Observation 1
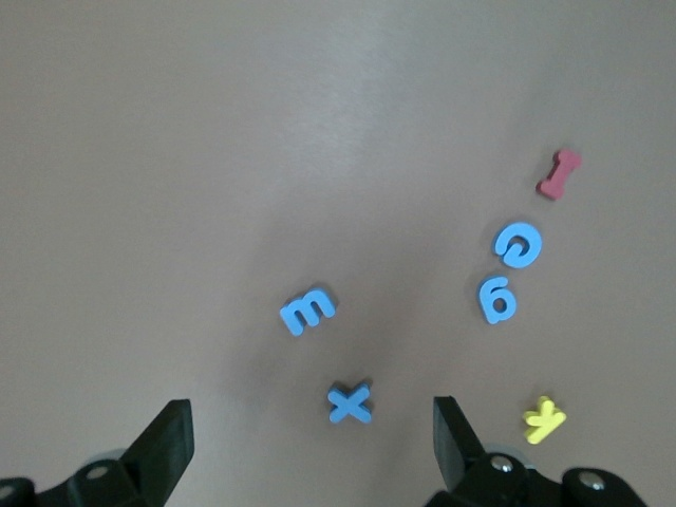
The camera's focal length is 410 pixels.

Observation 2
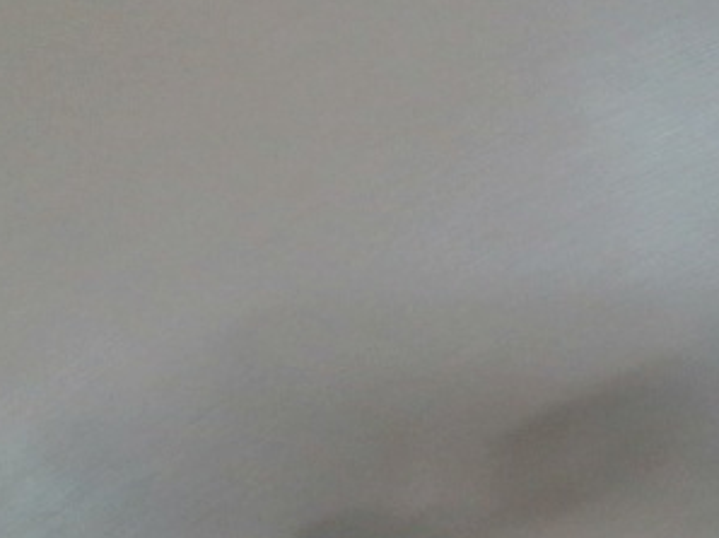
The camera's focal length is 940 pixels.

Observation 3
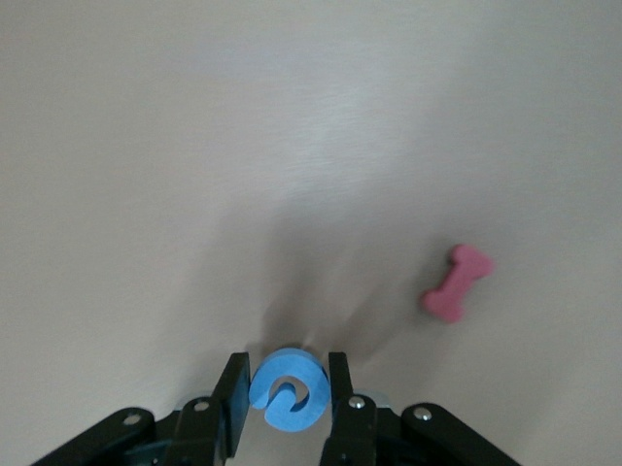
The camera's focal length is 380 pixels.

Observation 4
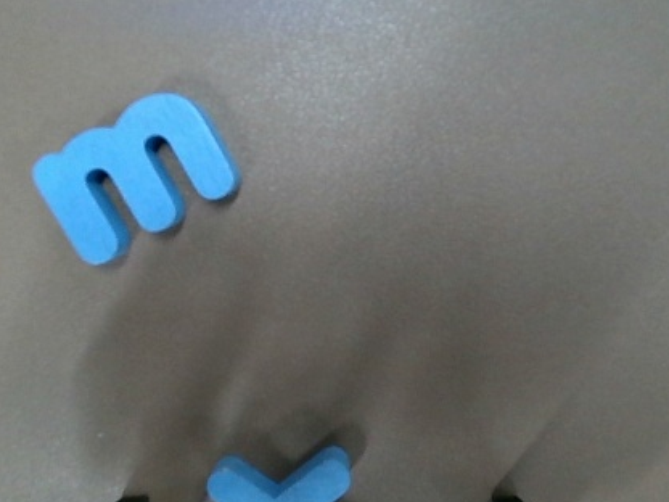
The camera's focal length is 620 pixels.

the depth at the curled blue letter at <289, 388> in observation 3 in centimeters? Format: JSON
{"answer_cm": 14.7}
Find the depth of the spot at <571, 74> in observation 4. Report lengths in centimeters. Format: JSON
{"answer_cm": 12.6}
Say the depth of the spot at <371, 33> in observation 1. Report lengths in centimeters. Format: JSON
{"answer_cm": 27.2}
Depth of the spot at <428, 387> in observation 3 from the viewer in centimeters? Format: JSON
{"answer_cm": 16.5}
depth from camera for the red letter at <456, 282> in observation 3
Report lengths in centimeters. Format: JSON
{"answer_cm": 15.6}
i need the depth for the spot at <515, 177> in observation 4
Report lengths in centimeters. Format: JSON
{"answer_cm": 12.9}
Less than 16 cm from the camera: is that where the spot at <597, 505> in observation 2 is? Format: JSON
{"answer": false}
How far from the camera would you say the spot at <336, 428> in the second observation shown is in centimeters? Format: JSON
{"answer_cm": 22.4}
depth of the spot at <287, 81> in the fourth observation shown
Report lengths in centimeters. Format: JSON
{"answer_cm": 12.8}
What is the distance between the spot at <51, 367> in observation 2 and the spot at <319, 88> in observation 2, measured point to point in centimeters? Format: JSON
{"answer_cm": 9.8}
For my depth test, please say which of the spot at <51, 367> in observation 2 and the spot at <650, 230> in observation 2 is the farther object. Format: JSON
{"answer": "spot at <51, 367> in observation 2"}
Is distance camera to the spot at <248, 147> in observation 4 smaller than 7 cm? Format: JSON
{"answer": false}
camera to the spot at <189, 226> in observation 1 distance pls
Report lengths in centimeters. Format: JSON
{"answer_cm": 29.5}
